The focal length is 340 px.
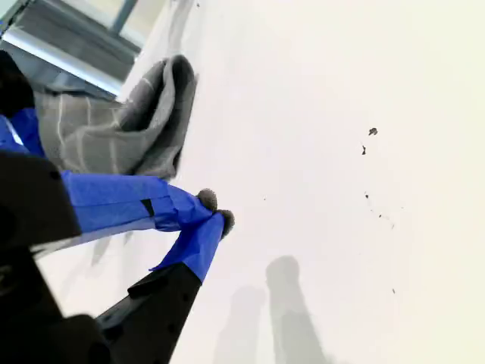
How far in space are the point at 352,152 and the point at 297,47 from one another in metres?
0.092

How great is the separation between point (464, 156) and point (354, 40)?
0.086 meters

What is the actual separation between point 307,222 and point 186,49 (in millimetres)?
313

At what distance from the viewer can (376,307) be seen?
4.41 inches

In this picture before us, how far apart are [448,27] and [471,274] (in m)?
0.090

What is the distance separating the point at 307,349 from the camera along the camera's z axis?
12.6cm

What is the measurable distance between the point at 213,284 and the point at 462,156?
13.3 cm

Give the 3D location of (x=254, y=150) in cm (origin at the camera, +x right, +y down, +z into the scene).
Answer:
(0.6, -1.8, 20.1)

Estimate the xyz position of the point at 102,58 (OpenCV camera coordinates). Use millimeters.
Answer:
(-947, -820, 2282)

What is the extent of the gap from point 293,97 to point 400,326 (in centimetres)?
12.5

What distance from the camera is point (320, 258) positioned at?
13.6 cm

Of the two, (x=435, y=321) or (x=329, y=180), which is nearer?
(x=435, y=321)

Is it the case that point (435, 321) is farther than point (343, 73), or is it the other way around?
point (343, 73)

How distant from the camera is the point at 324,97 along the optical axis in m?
0.168

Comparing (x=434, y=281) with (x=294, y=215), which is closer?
(x=434, y=281)

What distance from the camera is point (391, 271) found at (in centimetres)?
11.2

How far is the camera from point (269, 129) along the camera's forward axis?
19.5 centimetres

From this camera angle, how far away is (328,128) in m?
0.158

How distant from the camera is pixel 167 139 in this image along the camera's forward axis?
30.8cm

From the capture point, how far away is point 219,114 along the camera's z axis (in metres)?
0.257

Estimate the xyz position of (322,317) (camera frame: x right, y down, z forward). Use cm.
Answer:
(2.8, 5.0, 12.6)
